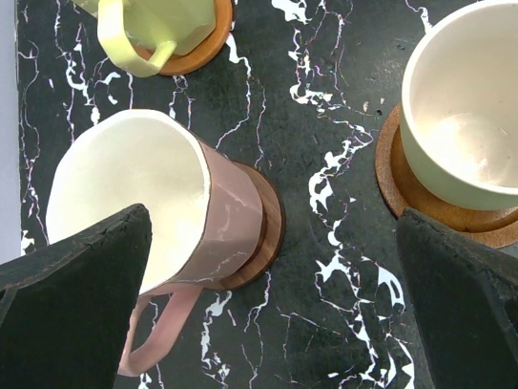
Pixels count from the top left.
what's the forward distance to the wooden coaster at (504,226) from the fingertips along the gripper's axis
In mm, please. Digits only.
41

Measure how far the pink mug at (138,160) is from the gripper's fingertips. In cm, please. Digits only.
9.3

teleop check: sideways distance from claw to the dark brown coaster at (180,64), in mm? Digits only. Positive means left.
74

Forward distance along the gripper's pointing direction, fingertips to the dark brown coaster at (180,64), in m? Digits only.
0.183

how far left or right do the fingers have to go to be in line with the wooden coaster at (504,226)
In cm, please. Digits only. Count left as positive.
-13.2

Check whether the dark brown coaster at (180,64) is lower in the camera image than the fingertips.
no

